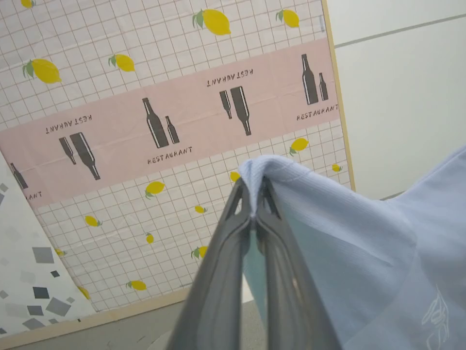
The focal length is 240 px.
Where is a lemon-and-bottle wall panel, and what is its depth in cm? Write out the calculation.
Pixel: (127, 146)
Opposite edges: (7, 158), (336, 102)
Size in pixels = sqrt((336 - 7)**2 + (158 - 102)**2) = 334 px
True size ~ 121.7 cm
Distance = focal length * true size / size in pixels = 240 * 121.7 / 334 = 87.4 cm
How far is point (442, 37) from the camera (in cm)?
108.4
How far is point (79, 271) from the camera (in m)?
0.952
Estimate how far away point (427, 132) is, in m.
1.198
